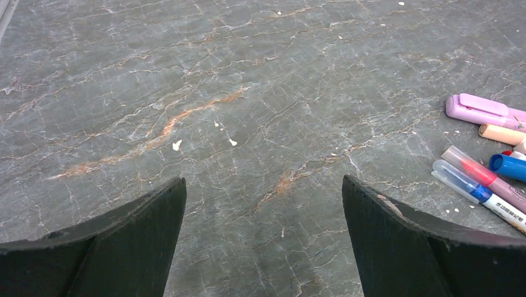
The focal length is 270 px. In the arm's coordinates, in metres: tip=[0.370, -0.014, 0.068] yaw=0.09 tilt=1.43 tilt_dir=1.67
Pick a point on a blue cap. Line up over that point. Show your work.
Blue cap: pixel (507, 166)
Going straight down, the gripper lands at: (264, 215)
Offset right in the picture ≈ 0.182 m
Offset up in the picture ≈ 0.031 m
Picture right, in the arm's axes = (cos(yaw), sin(yaw)) = (cos(0.09), sin(0.09)) = (0.996, 0.090)
Picture up, in the arm's axes = (-sin(yaw), cos(yaw)) = (-0.090, 0.996)
Move = offset right × picture right + offset up × picture up = 0.182 × (0.996, 0.090) + 0.031 × (-0.090, 0.996) = (0.178, 0.047) m
Goal = tip + move = (0.370, -0.014) + (0.178, 0.047) = (0.548, 0.033) m
Distance to move = √(0.178² + 0.047²) = 0.184 m
Lined up already (within 0.02 m)? 0.184 ≥ 0.02, so no
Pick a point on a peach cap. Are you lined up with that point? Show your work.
Peach cap: pixel (501, 133)
Going straight down, the gripper lands at: (264, 215)
Offset right in the picture ≈ 0.206 m
Offset up in the picture ≈ 0.070 m
Picture right, in the arm's axes = (cos(yaw), sin(yaw)) = (cos(0.09), sin(0.09)) = (0.996, 0.090)
Picture up, in the arm's axes = (-sin(yaw), cos(yaw)) = (-0.090, 0.996)
Move = offset right × picture right + offset up × picture up = 0.206 × (0.996, 0.090) + 0.070 × (-0.090, 0.996) = (0.199, 0.088) m
Goal = tip + move = (0.370, -0.014) + (0.199, 0.088) = (0.569, 0.074) m
Distance to move = √(0.199² + 0.088²) = 0.218 m
Lined up (within 0.02 m)? 0.218 ≥ 0.02, so no
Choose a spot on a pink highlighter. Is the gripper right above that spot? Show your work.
Pink highlighter: pixel (477, 110)
Going straight down, the gripper lands at: (264, 215)
Offset right in the picture ≈ 0.189 m
Offset up in the picture ≈ 0.089 m
Picture right, in the arm's axes = (cos(yaw), sin(yaw)) = (cos(0.09), sin(0.09)) = (0.996, 0.090)
Picture up, in the arm's axes = (-sin(yaw), cos(yaw)) = (-0.090, 0.996)
Move = offset right × picture right + offset up × picture up = 0.189 × (0.996, 0.090) + 0.089 × (-0.090, 0.996) = (0.180, 0.106) m
Goal = tip + move = (0.370, -0.014) + (0.180, 0.106) = (0.550, 0.092) m
Distance to move = √(0.180² + 0.106²) = 0.209 m
Lined up (within 0.02 m)? 0.209 ≥ 0.02, so no
